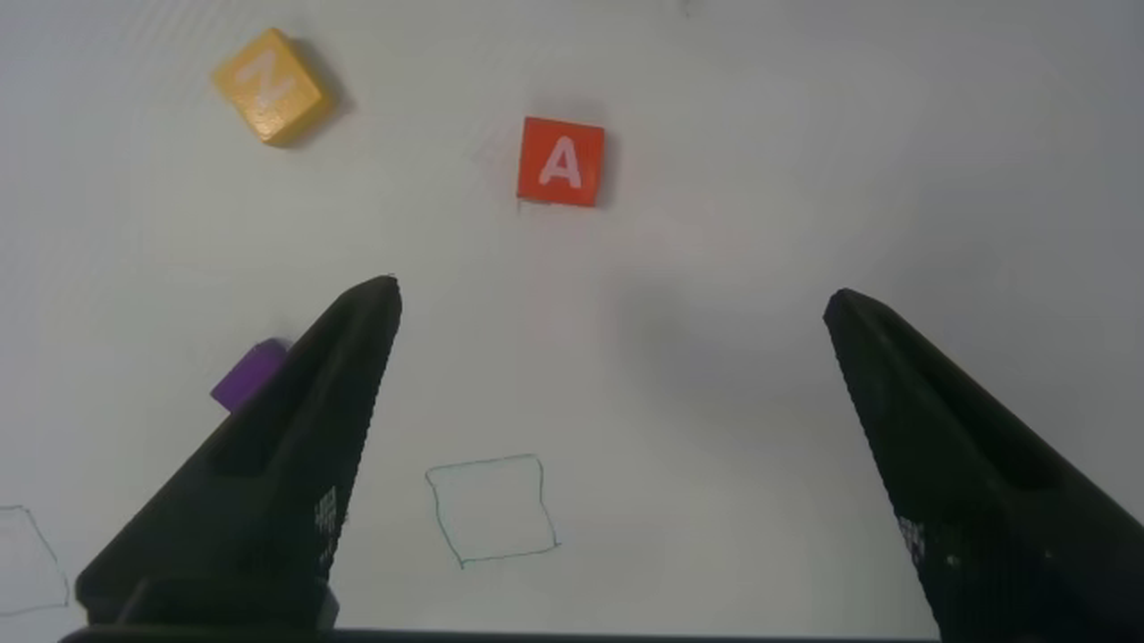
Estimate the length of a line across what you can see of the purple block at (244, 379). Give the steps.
Physical size ≈ 3.2 cm
Endpoints: (222, 403), (280, 342)
Size in the image = √((280 − 222)² + (403 − 342)²) = 84 px
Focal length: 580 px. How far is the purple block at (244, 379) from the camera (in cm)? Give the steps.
Distance from the camera = focal length × physical size ÷ size in the image = 580 × 3.2 ÷ 84 = 22.1 cm
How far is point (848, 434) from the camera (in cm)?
25.6
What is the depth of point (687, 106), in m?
0.228
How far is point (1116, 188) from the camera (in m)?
0.237
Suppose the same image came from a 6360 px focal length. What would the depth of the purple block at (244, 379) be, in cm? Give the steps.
Distance from the camera = focal length × physical size ÷ size in the image = 6360 × 3.2 ÷ 84 = 242.3 cm
